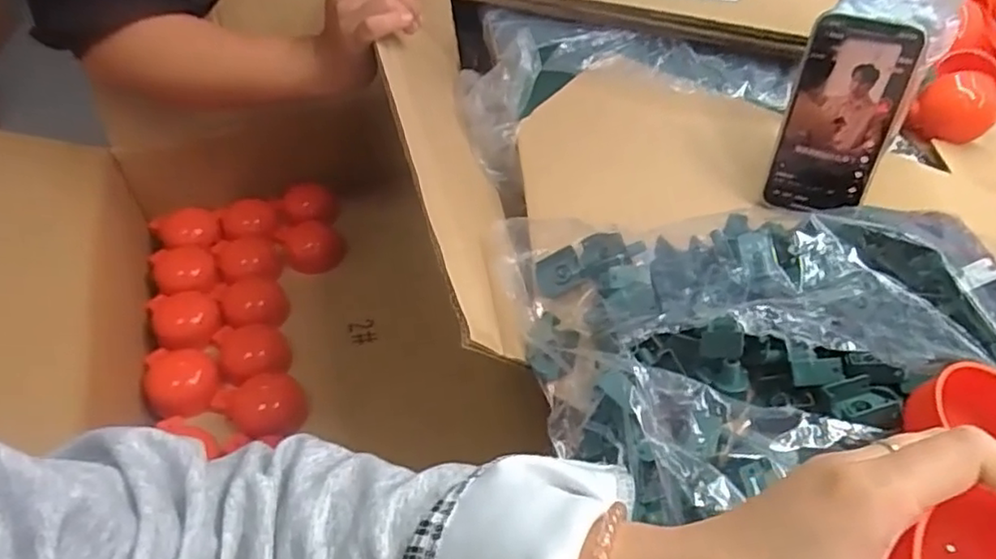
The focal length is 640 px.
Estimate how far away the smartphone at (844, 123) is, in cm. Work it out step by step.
Opposite edges: (878, 19), (815, 211)
Physical size parallel to the image plane ≈ 14.7 cm
Apparent size = √((878 − 815)² + (211 − 19)²) = 202 px
Depth = focal length × physical size / apparent size = 640 × 14.7 / 202 = 46.6 cm
